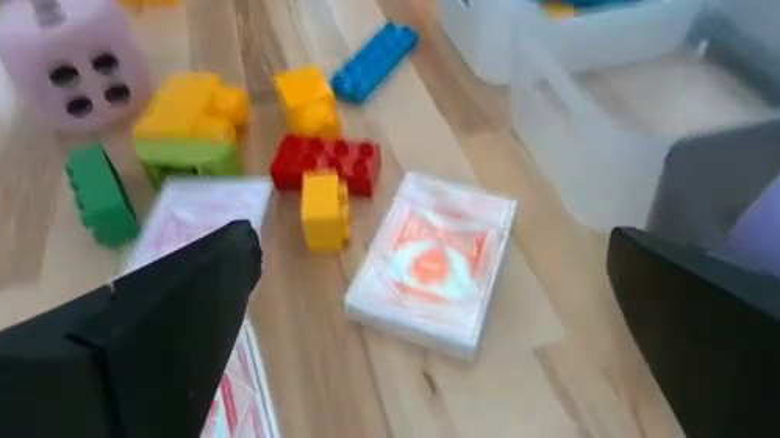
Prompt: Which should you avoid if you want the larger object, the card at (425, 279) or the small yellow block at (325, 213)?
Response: the small yellow block

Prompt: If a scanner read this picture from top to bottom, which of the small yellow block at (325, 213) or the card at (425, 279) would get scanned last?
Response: the card

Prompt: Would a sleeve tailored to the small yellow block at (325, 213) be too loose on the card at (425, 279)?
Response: no

